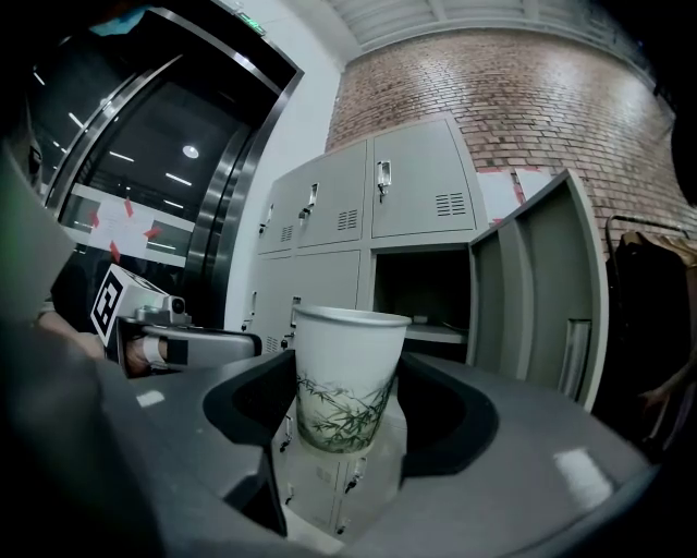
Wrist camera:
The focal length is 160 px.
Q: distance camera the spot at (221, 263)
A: About 24.6in.
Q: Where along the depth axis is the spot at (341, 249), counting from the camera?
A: About 19.5in.
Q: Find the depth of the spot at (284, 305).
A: About 22.7in.
